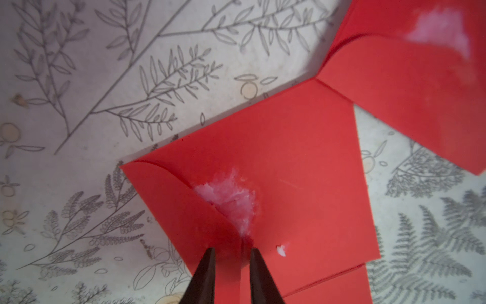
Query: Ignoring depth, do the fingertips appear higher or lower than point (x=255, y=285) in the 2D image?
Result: higher
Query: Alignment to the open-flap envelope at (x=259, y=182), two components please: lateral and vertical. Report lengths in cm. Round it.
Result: right 1 cm and up 4 cm
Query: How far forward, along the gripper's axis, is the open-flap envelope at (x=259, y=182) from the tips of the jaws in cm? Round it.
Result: around 1 cm
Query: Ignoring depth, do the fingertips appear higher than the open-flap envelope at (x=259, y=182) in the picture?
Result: no
